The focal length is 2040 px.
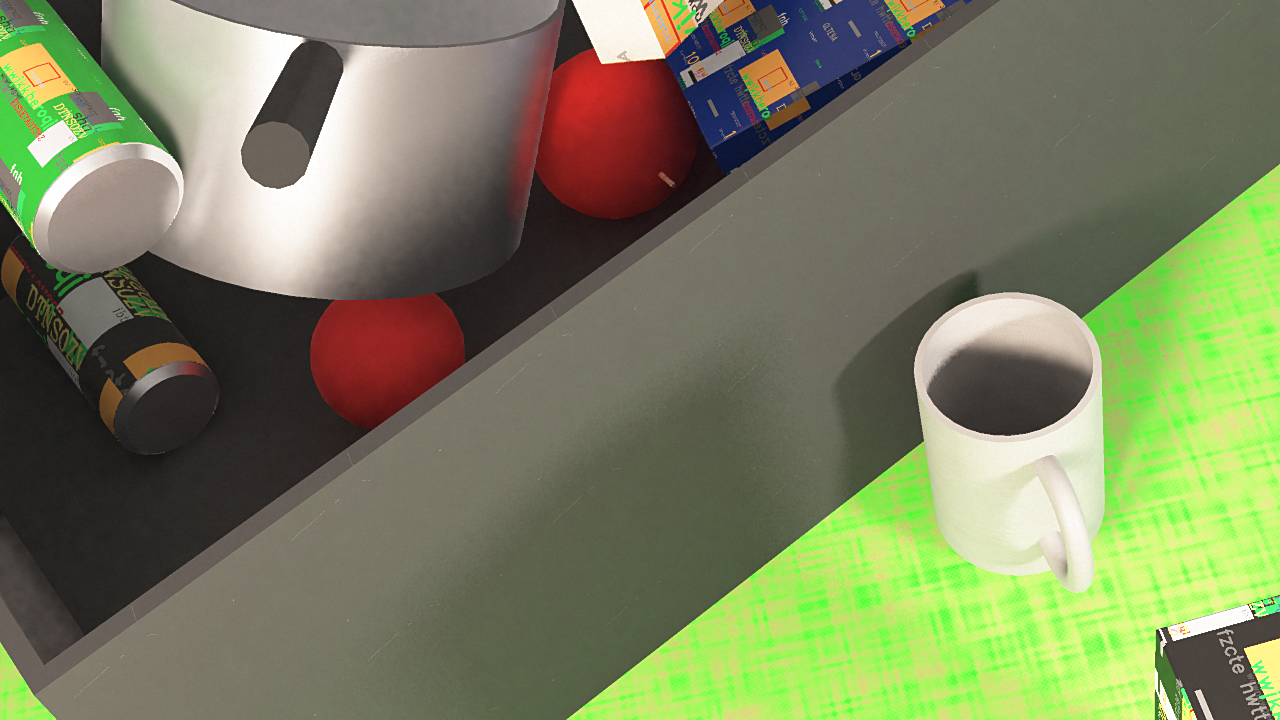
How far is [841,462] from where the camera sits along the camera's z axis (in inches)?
33.57

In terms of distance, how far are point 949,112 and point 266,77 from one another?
270 millimetres

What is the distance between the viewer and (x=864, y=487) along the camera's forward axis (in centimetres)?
87.8

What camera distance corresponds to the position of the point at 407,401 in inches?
35.50

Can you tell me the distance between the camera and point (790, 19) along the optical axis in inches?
34.83

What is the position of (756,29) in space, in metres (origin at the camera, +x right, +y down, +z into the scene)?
(0.051, -0.145, 0.891)

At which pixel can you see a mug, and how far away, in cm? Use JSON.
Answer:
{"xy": [1015, 478], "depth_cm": 77.9}

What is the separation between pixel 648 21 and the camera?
0.827 meters

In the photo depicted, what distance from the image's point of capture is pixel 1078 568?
0.768 m

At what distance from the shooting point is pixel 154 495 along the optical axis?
3.107ft

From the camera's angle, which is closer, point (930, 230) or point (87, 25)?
point (930, 230)

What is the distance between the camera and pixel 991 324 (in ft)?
2.666

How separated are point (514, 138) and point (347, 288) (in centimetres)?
9.7

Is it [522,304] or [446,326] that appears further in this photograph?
[522,304]

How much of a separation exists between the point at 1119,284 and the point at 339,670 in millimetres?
399

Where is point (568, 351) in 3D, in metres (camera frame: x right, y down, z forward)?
(-0.024, -0.003, 0.694)

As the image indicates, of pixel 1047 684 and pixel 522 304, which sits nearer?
pixel 1047 684

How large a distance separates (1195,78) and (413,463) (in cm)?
37.9
